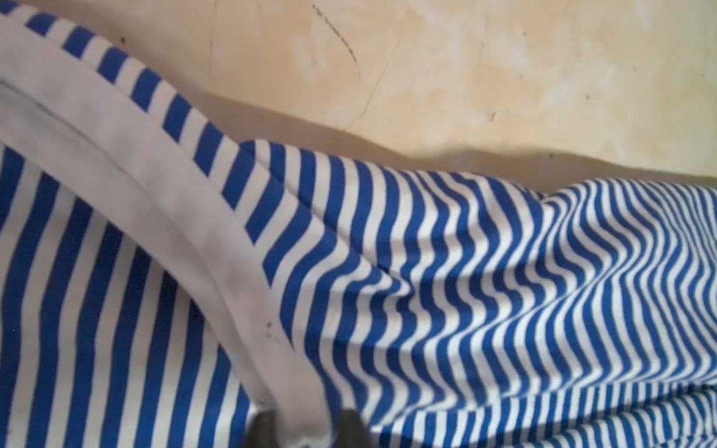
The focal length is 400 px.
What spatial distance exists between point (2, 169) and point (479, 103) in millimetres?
166

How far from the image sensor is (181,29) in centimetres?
11.5

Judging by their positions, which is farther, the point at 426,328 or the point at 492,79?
the point at 492,79

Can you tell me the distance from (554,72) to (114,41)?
0.179 meters

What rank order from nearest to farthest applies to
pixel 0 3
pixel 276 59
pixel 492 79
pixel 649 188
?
pixel 0 3, pixel 276 59, pixel 492 79, pixel 649 188

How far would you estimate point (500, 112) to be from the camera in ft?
0.578

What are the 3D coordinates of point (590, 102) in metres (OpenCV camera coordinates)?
(0.106, -0.054, 0.201)

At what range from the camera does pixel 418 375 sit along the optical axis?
150 mm

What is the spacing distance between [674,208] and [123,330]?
25.0 cm

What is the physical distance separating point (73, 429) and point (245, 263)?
65mm

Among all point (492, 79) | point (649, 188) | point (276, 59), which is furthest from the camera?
point (649, 188)

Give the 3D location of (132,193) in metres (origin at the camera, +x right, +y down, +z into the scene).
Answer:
(-0.060, -0.008, 0.098)

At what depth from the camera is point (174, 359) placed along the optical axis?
0.115 metres

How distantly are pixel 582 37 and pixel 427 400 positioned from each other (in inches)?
6.56

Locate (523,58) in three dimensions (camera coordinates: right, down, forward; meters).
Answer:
(0.069, -0.067, 0.181)

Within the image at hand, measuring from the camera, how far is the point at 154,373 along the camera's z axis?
0.112 m

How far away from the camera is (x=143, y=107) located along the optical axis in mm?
101

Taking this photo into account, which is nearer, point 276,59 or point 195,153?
point 195,153

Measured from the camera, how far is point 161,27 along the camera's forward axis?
0.369 ft

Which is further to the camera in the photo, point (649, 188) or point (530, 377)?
point (649, 188)

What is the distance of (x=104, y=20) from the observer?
0.105 meters

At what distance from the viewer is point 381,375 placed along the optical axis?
0.141 meters

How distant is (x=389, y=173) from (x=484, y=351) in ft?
0.258
